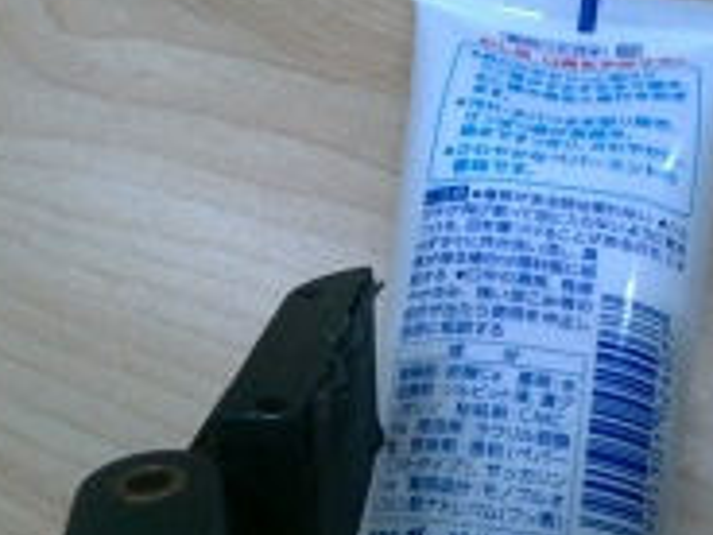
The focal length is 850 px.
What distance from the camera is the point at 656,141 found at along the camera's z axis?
12.4 cm

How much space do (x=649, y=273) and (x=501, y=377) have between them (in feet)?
0.086

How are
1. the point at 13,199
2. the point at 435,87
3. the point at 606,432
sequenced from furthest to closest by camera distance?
the point at 13,199, the point at 435,87, the point at 606,432

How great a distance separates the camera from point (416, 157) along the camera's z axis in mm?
134

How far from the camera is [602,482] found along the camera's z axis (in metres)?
0.100

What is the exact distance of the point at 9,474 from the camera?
149 mm

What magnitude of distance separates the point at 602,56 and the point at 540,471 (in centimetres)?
7.5

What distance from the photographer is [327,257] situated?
15.0cm

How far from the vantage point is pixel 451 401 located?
10.8 cm

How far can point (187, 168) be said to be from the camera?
0.528ft

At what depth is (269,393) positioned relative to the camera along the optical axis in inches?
2.96

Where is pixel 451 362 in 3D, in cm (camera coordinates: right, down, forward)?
(1.3, 1.2, 11.0)

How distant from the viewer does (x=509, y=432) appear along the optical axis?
0.103 metres

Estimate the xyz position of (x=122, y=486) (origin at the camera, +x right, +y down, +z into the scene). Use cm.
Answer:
(-1.8, 1.7, 7.0)

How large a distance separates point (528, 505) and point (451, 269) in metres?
0.034

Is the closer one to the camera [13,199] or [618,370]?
[618,370]

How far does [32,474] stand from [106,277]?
0.035 m

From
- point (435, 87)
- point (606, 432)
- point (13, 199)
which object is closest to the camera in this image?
point (606, 432)

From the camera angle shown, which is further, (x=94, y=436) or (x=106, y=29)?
(x=106, y=29)

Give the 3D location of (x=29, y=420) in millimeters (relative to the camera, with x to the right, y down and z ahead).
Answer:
(-54, 26, 151)

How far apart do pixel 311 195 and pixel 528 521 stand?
0.076m

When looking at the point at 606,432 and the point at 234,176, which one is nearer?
the point at 606,432
